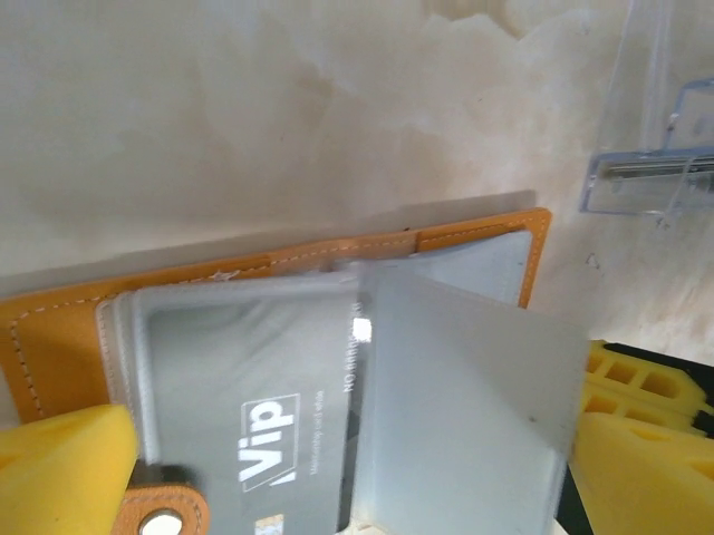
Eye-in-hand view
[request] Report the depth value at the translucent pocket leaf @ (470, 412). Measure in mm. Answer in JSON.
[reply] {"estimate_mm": 108}
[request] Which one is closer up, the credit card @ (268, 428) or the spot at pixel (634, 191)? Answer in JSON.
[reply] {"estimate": "credit card @ (268, 428)"}
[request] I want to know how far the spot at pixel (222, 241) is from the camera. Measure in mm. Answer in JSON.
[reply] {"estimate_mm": 105}
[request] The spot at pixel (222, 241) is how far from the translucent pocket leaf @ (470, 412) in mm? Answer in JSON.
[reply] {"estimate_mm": 73}
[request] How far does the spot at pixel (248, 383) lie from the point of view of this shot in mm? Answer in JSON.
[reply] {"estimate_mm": 111}
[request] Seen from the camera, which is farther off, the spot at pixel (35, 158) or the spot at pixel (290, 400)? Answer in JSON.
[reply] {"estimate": "spot at pixel (290, 400)"}
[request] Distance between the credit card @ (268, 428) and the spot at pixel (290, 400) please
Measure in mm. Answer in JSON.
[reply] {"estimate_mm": 9}
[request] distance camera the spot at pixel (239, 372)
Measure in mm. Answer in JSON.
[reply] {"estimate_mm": 109}
